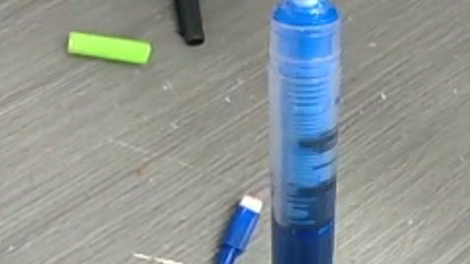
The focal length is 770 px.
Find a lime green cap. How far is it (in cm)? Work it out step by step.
Position in the image: (83, 46)
Edge pixels: (67, 42), (149, 54)
Apparent size = √((149 - 67)² + (54 - 42)²) = 83 px
Real size ≈ 4.2 cm
Distance from the camera = focal length × real size / apparent size = 770 × 4.2 / 83 = 39.0 cm
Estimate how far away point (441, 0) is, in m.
0.492
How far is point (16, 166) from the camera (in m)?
0.384
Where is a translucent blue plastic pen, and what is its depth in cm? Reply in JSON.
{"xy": [307, 18], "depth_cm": 9.5}
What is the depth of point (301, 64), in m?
0.098
